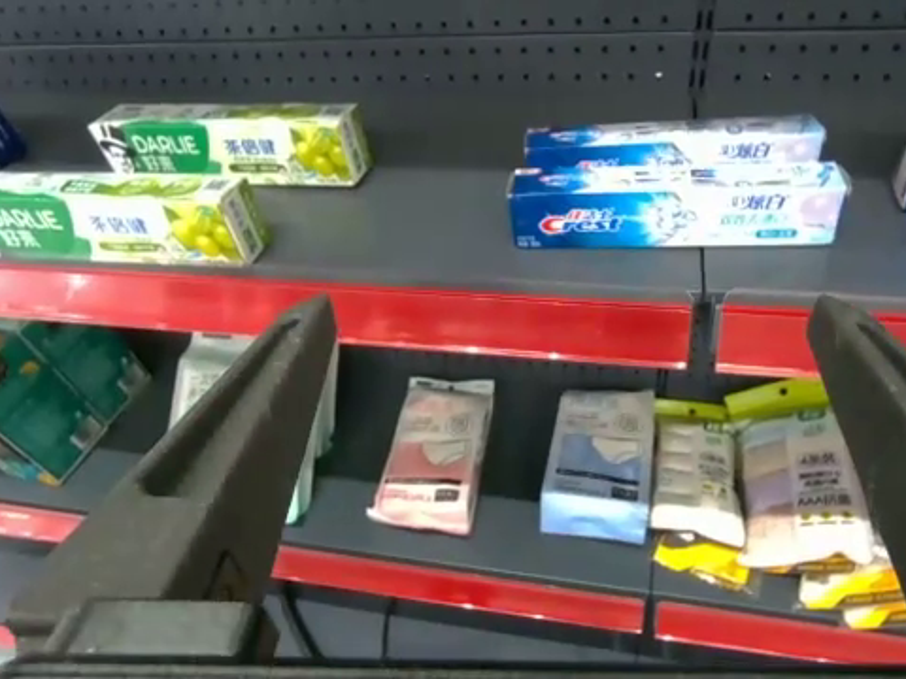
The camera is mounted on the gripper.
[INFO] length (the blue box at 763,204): 8 inches.
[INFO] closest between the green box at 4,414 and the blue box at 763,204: The blue box.
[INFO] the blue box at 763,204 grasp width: 2 inches.
